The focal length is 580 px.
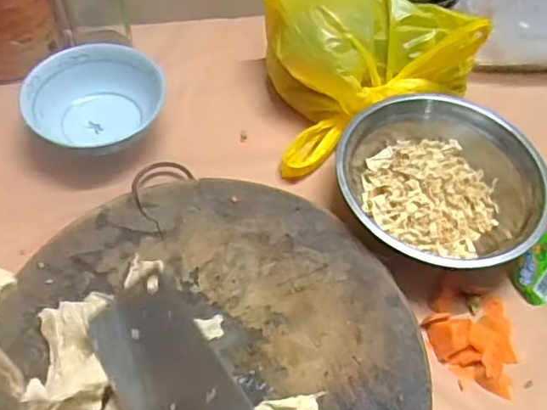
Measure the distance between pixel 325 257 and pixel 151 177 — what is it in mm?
207

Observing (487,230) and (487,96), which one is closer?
(487,230)

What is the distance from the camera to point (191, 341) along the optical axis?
41.9cm

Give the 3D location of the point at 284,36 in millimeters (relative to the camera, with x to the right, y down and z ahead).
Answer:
(13, -185, 631)

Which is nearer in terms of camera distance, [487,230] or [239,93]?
[487,230]

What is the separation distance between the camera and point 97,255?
0.529 meters

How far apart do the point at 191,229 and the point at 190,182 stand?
54 millimetres

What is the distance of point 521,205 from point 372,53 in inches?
9.03

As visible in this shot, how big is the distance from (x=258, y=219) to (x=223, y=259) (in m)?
0.054

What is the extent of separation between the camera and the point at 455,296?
0.551 meters

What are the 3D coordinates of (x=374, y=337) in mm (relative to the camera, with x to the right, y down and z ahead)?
(86, 113, 492)

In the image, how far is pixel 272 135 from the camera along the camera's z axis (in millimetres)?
670

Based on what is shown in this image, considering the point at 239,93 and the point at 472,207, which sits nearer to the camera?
the point at 472,207

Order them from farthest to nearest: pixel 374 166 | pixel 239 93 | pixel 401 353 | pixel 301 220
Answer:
pixel 239 93 → pixel 374 166 → pixel 301 220 → pixel 401 353

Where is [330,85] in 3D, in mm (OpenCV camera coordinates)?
(61, -128, 616)

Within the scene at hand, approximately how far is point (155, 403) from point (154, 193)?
22.2 centimetres

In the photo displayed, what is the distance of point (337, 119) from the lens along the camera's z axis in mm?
651

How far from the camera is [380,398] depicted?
462mm

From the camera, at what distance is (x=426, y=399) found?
1.513ft

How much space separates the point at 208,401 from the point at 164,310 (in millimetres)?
76

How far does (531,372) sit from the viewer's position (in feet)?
1.698

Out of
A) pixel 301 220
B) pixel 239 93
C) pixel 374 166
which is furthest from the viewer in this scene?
pixel 239 93

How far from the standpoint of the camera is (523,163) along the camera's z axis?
0.587 meters
